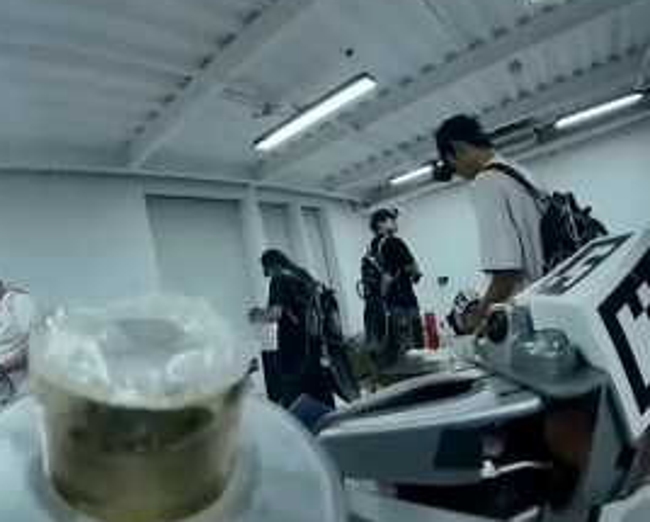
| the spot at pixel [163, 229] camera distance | 374 cm |
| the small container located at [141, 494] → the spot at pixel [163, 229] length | 406 cm |
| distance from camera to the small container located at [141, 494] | 5 cm |
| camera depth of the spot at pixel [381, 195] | 683 cm |
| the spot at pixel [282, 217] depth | 561 cm |
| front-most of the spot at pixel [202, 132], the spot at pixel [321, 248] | The spot at pixel [202, 132] |
